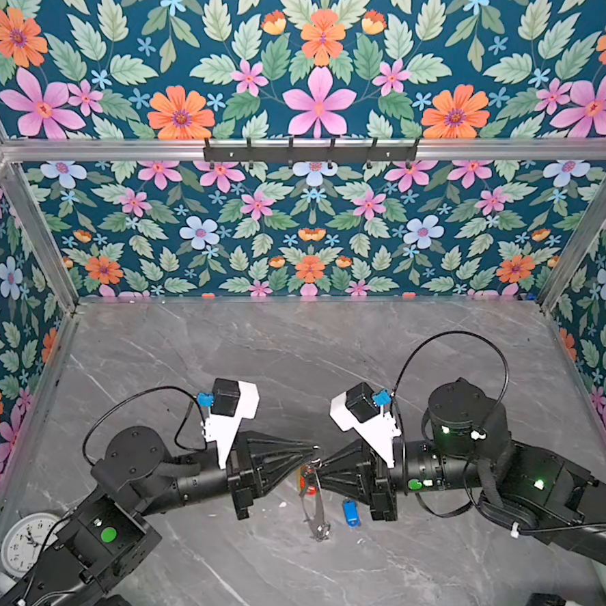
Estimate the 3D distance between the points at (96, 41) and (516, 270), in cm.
99.8
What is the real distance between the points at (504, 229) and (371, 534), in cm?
72.6
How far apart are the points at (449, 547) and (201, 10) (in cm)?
96.7
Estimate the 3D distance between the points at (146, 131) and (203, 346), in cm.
45.9
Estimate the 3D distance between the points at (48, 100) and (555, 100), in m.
0.91
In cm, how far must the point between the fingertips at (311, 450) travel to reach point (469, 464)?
17.2
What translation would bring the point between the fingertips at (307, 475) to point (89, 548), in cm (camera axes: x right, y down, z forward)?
-22.4, 4.8, -9.9
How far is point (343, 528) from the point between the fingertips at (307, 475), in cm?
33.6
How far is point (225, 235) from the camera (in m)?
1.13
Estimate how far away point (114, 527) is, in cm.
52.0
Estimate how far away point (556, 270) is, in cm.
118.5
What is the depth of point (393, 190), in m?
1.04
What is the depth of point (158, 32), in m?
0.80
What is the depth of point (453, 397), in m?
0.51
